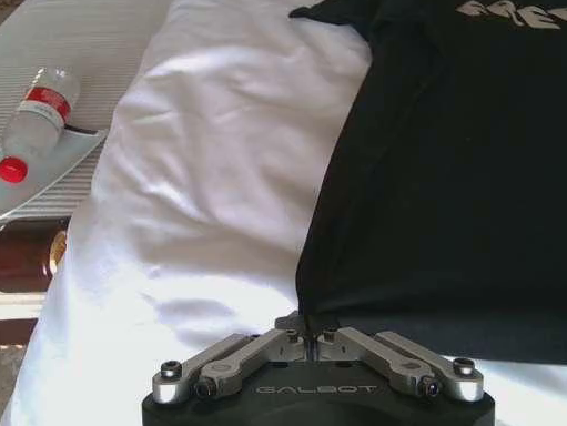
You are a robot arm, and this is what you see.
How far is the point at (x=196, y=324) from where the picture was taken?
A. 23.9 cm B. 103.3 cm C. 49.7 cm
A.
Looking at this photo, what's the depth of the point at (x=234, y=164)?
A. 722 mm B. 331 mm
B.
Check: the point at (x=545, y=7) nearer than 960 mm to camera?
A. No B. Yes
B.
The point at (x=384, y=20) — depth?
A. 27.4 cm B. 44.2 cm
B.
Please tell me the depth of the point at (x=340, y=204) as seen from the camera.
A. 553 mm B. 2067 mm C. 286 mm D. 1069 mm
C.
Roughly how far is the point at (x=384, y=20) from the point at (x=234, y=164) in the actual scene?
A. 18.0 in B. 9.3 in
B.
